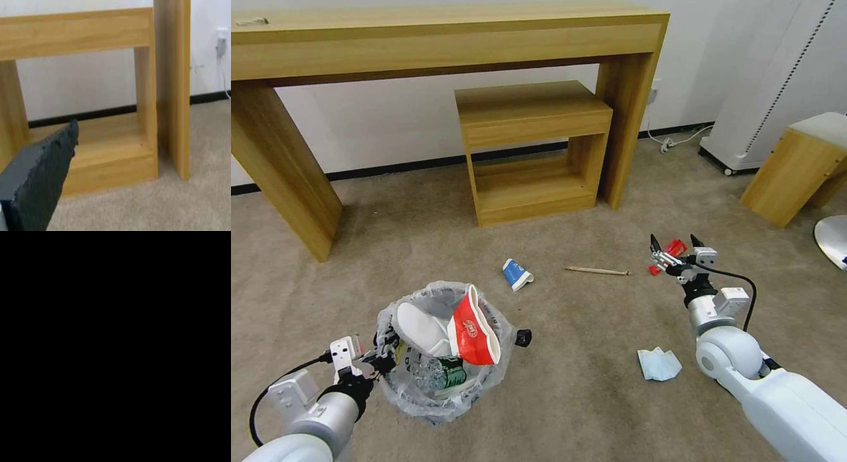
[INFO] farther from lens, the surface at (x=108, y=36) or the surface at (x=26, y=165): The surface at (x=108, y=36)
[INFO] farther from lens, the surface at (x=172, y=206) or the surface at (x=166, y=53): The surface at (x=166, y=53)
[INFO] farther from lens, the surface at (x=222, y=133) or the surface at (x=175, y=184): The surface at (x=222, y=133)
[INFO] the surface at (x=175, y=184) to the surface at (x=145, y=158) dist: 14.3cm
